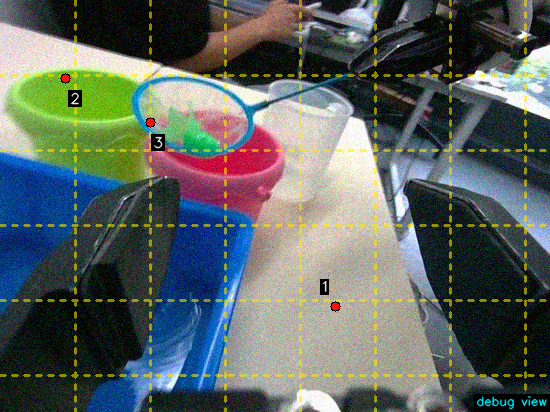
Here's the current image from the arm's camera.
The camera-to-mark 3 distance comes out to 22.2 cm.
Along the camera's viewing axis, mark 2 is 29.5 cm out.
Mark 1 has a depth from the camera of 28.9 cm.
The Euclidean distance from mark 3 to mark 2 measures 13.8 cm.
